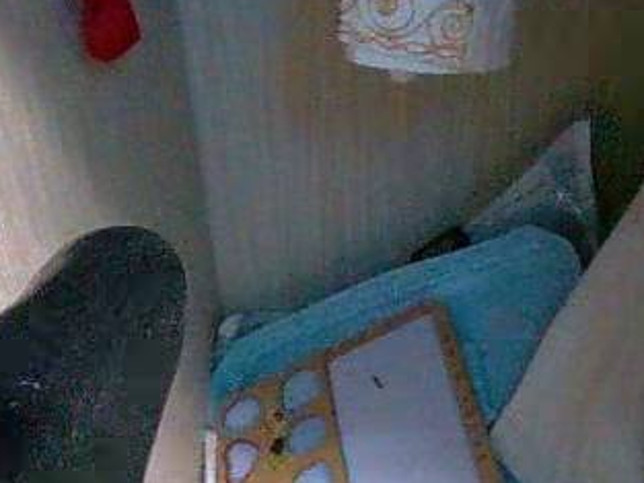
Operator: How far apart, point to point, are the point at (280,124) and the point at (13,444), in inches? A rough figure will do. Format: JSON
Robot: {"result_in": 23}
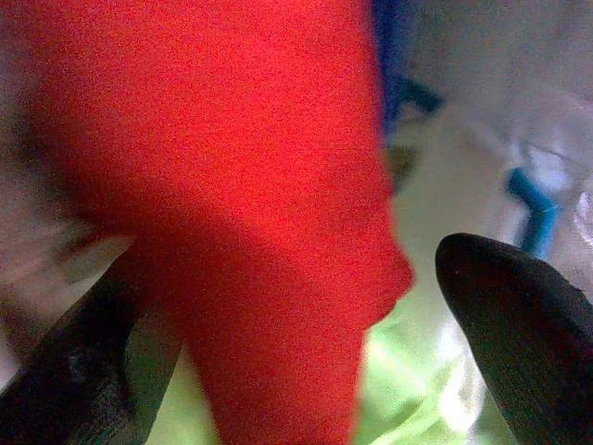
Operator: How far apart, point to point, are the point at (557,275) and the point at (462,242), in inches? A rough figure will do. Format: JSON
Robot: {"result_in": 1}
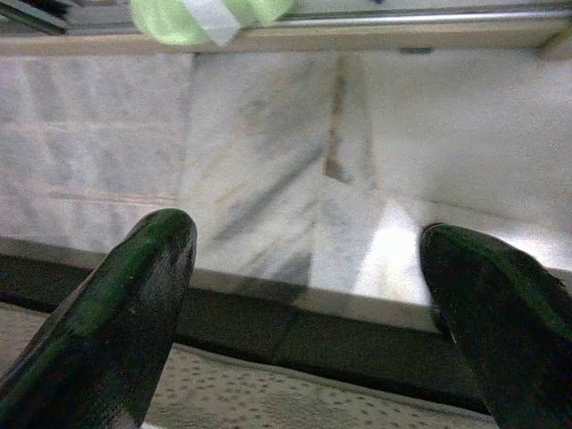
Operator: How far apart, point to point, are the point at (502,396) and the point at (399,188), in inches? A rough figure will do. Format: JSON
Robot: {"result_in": 24}
